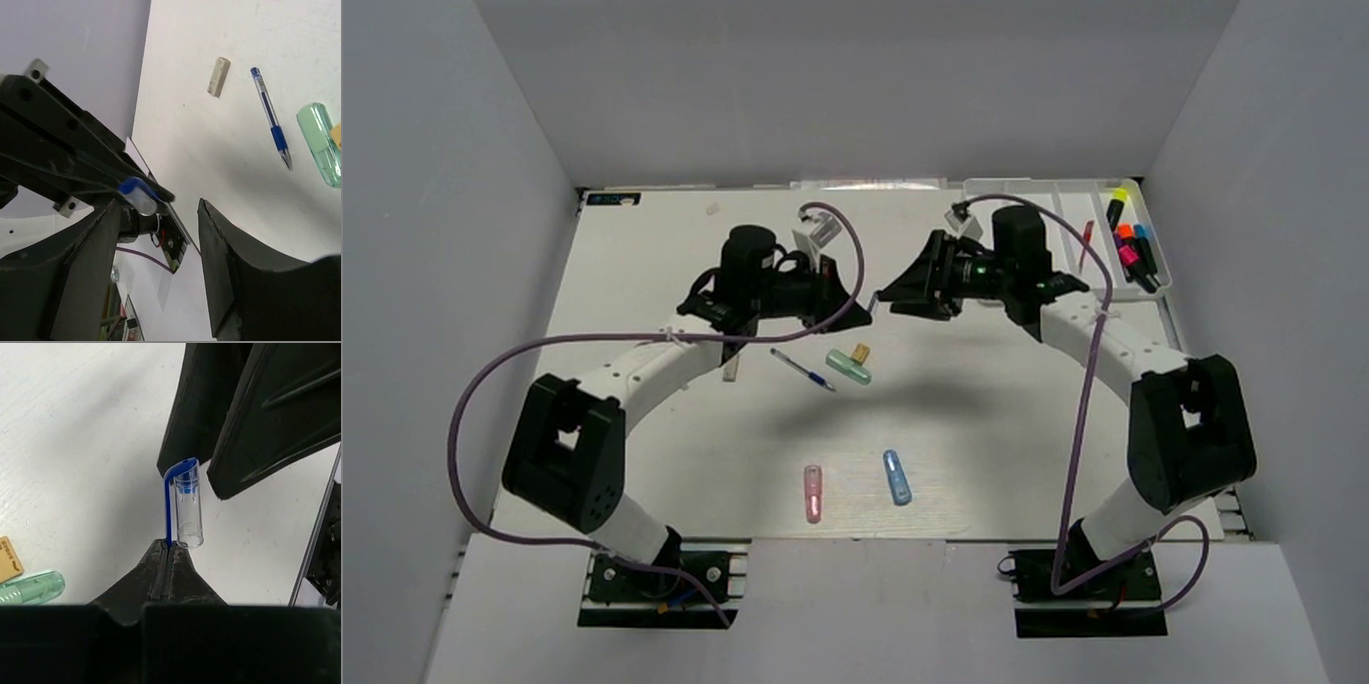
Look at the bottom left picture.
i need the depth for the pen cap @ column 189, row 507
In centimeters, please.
13.7
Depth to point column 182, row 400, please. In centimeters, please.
15.7
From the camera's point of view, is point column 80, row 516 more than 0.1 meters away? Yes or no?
yes
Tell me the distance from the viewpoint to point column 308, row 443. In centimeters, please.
12.9
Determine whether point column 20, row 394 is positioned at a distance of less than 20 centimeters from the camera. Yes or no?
no
